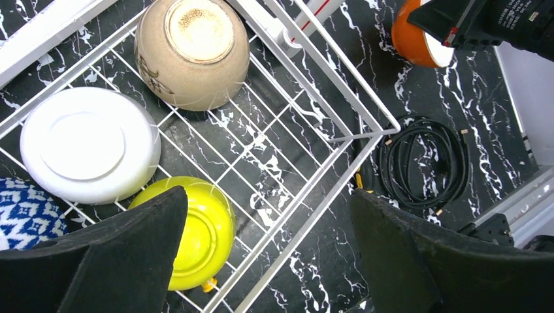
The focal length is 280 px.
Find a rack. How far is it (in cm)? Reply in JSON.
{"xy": [270, 208], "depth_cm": 37.1}
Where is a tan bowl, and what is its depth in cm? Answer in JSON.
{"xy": [191, 40], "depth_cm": 23.9}
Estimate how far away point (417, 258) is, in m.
0.081
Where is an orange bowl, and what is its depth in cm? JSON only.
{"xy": [420, 48], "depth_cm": 38.1}
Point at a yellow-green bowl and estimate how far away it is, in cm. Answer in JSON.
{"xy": [208, 233], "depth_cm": 25.3}
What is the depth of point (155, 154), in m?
0.272
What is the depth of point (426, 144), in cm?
46.2
